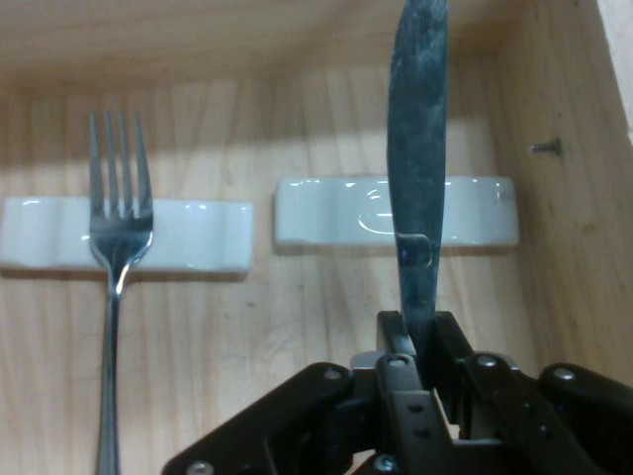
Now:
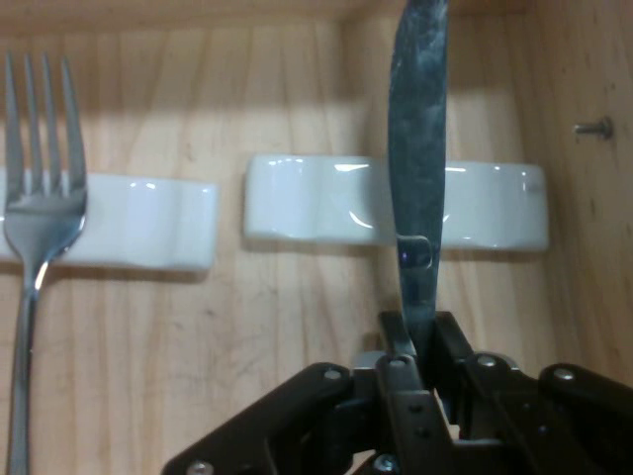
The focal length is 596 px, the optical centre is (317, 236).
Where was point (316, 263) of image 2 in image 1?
[334, 263]
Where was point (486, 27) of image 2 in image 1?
[464, 67]
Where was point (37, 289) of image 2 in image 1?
[118, 292]
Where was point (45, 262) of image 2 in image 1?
[124, 270]
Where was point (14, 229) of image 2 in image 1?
[97, 244]
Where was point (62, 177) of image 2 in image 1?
[133, 202]
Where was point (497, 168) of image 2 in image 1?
[475, 181]
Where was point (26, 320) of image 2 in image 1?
[109, 315]
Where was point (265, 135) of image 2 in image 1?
[289, 162]
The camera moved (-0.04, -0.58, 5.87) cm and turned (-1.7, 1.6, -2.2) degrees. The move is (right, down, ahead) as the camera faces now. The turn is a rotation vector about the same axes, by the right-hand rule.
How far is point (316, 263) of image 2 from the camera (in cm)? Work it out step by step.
Match in image 1: (334, 263)
Lens distortion: small
Without the rotation = (334, 263) rotated by (1.7, -1.6, 2.2) degrees = (317, 246)
Shift in y = 246 - 263 = -17 px
Pixels from centre = 246 - 236 = 10 px
Depth = (focal length * move down - pixels from centre * move ahead) / shift = (596 * (-0.58) - 10 * 5.87) / (-17) = (-345.68 - 58.7) / (-17) = -404.38 / (-17) = 23.8 cm
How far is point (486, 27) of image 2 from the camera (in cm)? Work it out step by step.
Match in image 1: (464, 67)
Lens distortion: small
Without the rotation = (464, 67) rotated by (1.7, -1.6, 2.2) degrees = (454, 54)
Shift in x = 454 - 486 = -32 px
Pixels from centre = 454 - 317 = 137 px
Depth = (focal length * move right - pixels from centre * move ahead) / shift = (596 * (-0.04) - 137 * 5.87) / (-32) = (-23.84 - 804.19) / (-32) = -828.03 / (-32) = 25.9 cm
